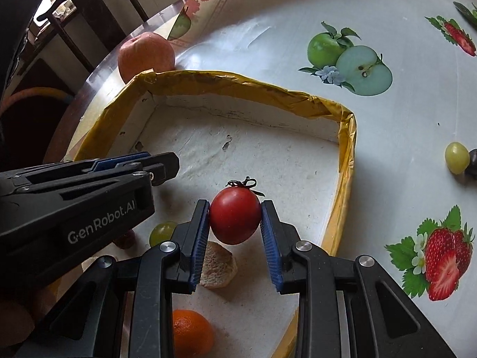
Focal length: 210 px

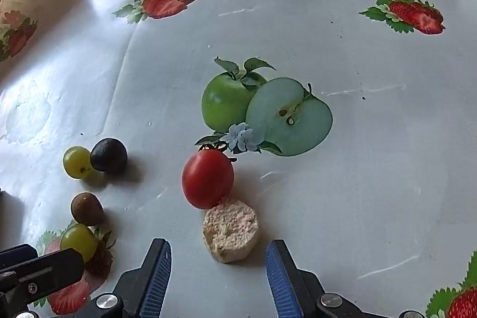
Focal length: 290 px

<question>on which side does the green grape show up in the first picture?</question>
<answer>Left.</answer>
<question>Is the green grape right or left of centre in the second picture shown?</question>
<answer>Left.</answer>
